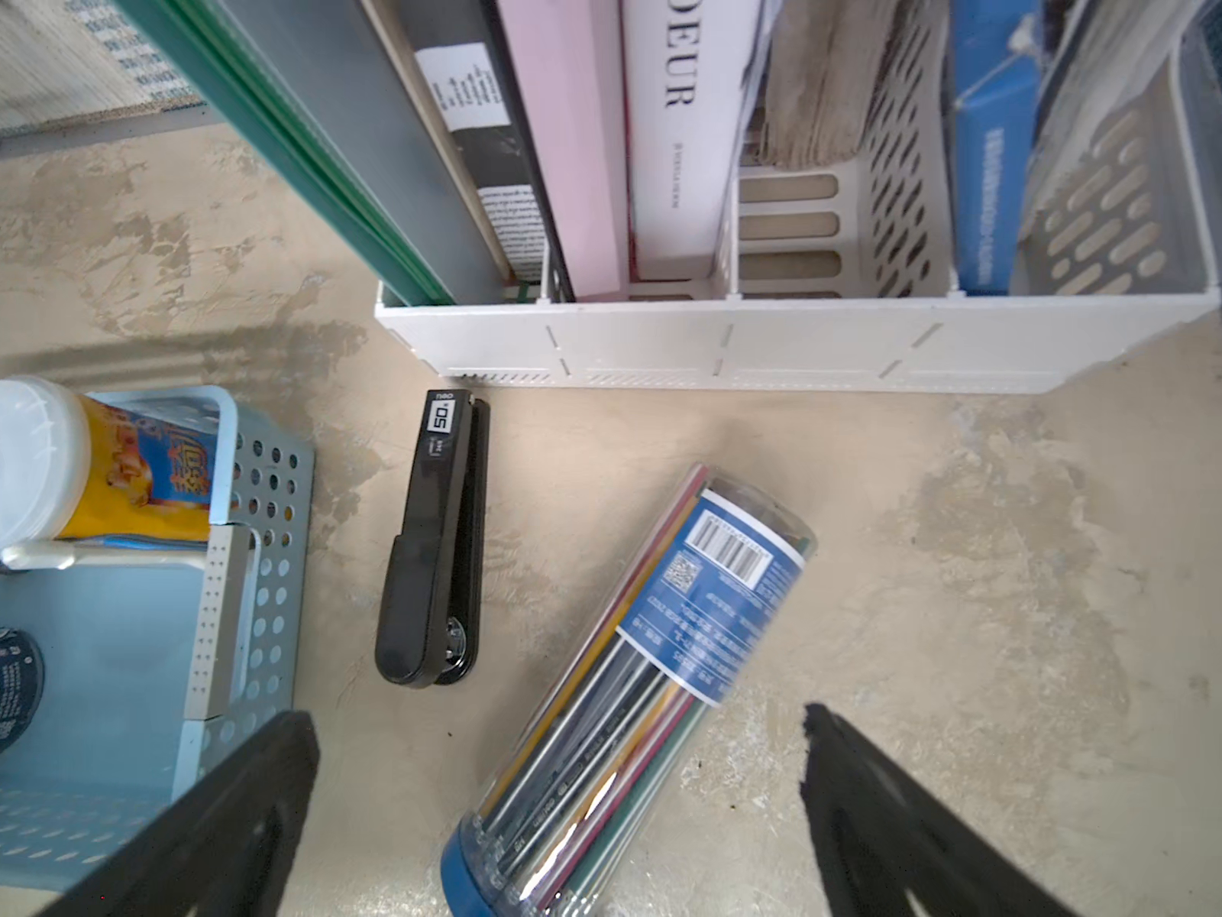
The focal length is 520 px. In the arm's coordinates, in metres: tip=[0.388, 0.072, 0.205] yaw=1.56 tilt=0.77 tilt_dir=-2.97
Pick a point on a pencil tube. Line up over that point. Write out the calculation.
Pencil tube: at (536, 848)
Going straight down, the gripper lands at: (614, 675)
Error right in the image ≈ -0.033 m
Error up in the image ≈ -0.063 m
Image right, in the arm's axes = (cos(yaw), sin(yaw)) = (cos(1.56), sin(1.56)) = (0.011, 1.000)
Image up, in the arm's axes = (-sin(yaw), cos(yaw)) = (-1.000, 0.011)
Move = error right × image right + error up × image up = -0.033 × (0.011, 1.000) + (-0.063) × (-1.000, 0.011) = (0.063, -0.034) m
New position = tip + move = (0.388, 0.072) + (0.063, -0.034) = (0.451, 0.038) m
Length of the move = √(0.063² + (-0.034)²) = 0.072 m
Already lined up (within 0.02 m)? 0.072 ≥ 0.02, so no
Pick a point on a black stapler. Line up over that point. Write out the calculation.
Black stapler: at (434, 571)
Going straight down, the gripper lands at: (614, 675)
Error right in the image ≈ -0.085 m
Error up in the image ≈ 0.043 m
Image right, in the arm's axes = (cos(yaw), sin(yaw)) = (cos(1.56), sin(1.56)) = (0.011, 1.000)
Image up, in the arm's axes = (-sin(yaw), cos(yaw)) = (-1.000, 0.011)
Move = error right × image right + error up × image up = -0.085 × (0.011, 1.000) + 0.043 × (-1.000, 0.011) = (-0.044, -0.085) m
New position = tip + move = (0.388, 0.072) + (-0.044, -0.085) = (0.344, -0.013) m
Length of the move = √((-0.044)² + (-0.085)²) = 0.096 m
Already lined up (within 0.02 m)? 0.096 ≥ 0.02, so no
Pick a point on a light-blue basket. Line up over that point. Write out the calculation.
Light-blue basket: at (27, 816)
Going straight down, the gripper lands at: (614, 675)
Error right in the image ≈ -0.316 m
Error up in the image ≈ -0.074 m
Image right, in the arm's axes = (cos(yaw), sin(yaw)) = (cos(1.56), sin(1.56)) = (0.011, 1.000)
Image up, in the arm's axes = (-sin(yaw), cos(yaw)) = (-1.000, 0.011)
Move = error right × image right + error up × image up = -0.316 × (0.011, 1.000) + (-0.074) × (-1.000, 0.011) = (0.071, -0.317) m
New position = tip + move = (0.388, 0.072) + (0.071, -0.317) = (0.459, -0.245) m
Length of the move = √(0.071² + (-0.317)²) = 0.325 m
Already lined up (within 0.02 m)? 0.325 ≥ 0.02, so no
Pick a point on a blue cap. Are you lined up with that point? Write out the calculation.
Blue cap: at (454, 883)
Going straight down, the gripper lands at: (614, 675)
Error right in the image ≈ -0.068 m
Error up in the image ≈ -0.078 m
Image right, in the arm's axes = (cos(yaw), sin(yaw)) = (cos(1.56), sin(1.56)) = (0.011, 1.000)
Image up, in the arm's axes = (-sin(yaw), cos(yaw)) = (-1.000, 0.011)
Move = error right × image right + error up × image up = -0.068 × (0.011, 1.000) + (-0.078) × (-1.000, 0.011) = (0.077, -0.069) m
New position = tip + move = (0.388, 0.072) + (0.077, -0.069) = (0.465, 0.003) m
Length of the move = √(0.077² + (-0.069)²) = 0.103 m
Lined up (within 0.02 m)? 0.103 ≥ 0.02, so no
